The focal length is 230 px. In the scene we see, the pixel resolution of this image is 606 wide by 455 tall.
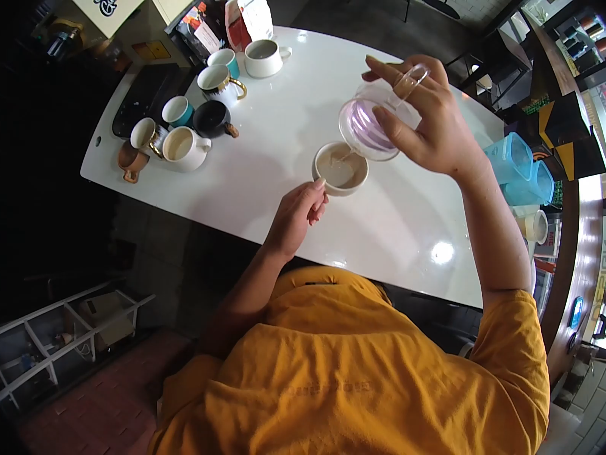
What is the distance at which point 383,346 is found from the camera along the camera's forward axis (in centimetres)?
22.3

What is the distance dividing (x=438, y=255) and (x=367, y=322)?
0.292 m

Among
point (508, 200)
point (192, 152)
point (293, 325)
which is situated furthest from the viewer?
point (508, 200)

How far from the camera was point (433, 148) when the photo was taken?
179 mm

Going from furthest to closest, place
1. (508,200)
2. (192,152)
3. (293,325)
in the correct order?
(508,200) → (192,152) → (293,325)

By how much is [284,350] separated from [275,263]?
12.2 centimetres

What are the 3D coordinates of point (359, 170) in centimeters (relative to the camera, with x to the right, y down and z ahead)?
(9.0, -9.2, 36.0)

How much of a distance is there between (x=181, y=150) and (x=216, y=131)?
0.308ft

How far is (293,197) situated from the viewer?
0.310m

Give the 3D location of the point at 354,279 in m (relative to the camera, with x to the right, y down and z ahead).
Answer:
(0.099, 0.100, 0.432)

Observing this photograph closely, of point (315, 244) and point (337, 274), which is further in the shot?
point (315, 244)

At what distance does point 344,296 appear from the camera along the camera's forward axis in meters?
0.342

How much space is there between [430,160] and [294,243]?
0.193 meters

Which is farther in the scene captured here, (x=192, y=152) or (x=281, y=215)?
(x=192, y=152)

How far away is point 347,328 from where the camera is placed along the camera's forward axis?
28.7 centimetres

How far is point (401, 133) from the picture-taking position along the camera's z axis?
179 mm

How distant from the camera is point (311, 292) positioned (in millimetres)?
356

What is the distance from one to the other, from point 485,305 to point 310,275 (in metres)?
0.313

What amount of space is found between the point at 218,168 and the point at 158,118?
211 mm

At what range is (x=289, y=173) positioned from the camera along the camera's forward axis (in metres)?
0.486

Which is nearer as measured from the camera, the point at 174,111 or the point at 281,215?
the point at 281,215

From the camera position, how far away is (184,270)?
1.442 metres

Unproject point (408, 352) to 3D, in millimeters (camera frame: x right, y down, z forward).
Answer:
(114, 137, 208)
